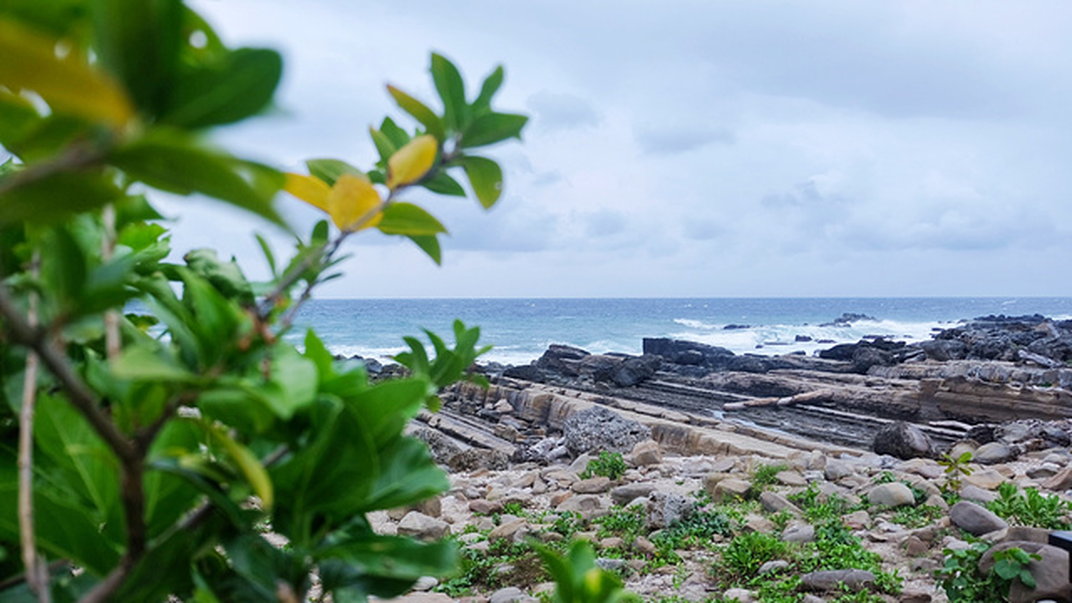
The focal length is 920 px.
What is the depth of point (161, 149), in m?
0.40
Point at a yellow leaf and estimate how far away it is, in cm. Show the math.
Pixel: (248, 468)
Opposite edges: (211, 427), (273, 501)
Size in the image = sqrt((273 - 211)^2 + (501 - 427)^2) = 97 px
Physical size ≈ 5.1 cm
Distance = focal length * physical size / size in the image = 920 * 5.1 / 97 = 48.4 cm
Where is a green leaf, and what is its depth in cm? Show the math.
Pixel: (200, 171)
Opposite edges: (116, 151), (275, 193)
Size in the image = sqrt((275 - 116)^2 + (193 - 151)^2) = 164 px
Physical size ≈ 7.2 cm
Distance = focal length * physical size / size in the image = 920 * 7.2 / 164 = 40.4 cm
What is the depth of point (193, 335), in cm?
56.5
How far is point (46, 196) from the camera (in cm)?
41.5
